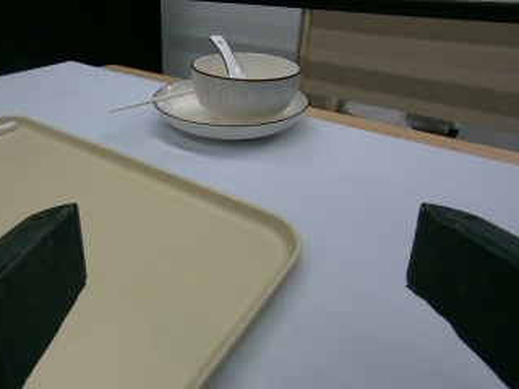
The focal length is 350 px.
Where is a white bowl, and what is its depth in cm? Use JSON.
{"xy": [257, 96], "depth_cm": 33.3}
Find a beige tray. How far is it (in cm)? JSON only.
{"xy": [193, 253], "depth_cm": 22.8}
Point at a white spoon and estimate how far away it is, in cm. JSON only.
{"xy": [224, 47], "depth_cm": 40.5}
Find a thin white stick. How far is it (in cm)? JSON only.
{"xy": [7, 127], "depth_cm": 38.8}
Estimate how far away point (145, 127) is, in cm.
41.1
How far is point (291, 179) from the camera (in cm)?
31.3
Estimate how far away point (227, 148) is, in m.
0.365
